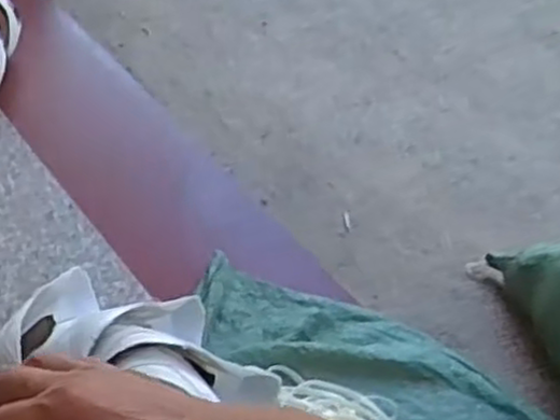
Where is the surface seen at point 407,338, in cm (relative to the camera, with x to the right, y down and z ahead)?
(14.9, 15.7, 104.3)

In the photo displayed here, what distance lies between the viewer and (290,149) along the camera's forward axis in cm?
129.7

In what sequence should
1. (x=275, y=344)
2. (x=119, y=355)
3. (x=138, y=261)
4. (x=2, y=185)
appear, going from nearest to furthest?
(x=119, y=355) < (x=275, y=344) < (x=2, y=185) < (x=138, y=261)

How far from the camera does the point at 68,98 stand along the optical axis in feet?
4.550

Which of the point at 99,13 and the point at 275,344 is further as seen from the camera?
the point at 99,13

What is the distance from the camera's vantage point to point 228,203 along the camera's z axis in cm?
124.0

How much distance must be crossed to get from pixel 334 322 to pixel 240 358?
0.136 metres

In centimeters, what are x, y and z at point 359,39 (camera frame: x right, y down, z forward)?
(14.7, -33.5, 164.2)

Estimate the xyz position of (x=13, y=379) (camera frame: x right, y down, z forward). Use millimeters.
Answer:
(-126, 82, 367)

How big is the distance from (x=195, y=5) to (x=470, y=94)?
542mm

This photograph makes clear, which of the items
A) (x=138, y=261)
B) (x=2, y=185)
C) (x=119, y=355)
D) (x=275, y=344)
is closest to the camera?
(x=119, y=355)

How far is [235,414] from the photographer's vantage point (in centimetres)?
34.6

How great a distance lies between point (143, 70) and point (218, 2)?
0.317 meters

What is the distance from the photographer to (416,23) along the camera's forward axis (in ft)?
5.859

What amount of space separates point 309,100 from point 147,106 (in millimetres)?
287

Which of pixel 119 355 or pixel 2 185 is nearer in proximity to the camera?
pixel 119 355

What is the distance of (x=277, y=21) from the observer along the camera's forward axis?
5.326ft

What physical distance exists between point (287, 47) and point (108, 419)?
1.280m

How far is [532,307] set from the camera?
111.9 cm

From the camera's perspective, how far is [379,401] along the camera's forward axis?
0.960 m

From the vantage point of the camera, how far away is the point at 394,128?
144.9 centimetres

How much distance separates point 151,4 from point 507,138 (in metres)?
0.696
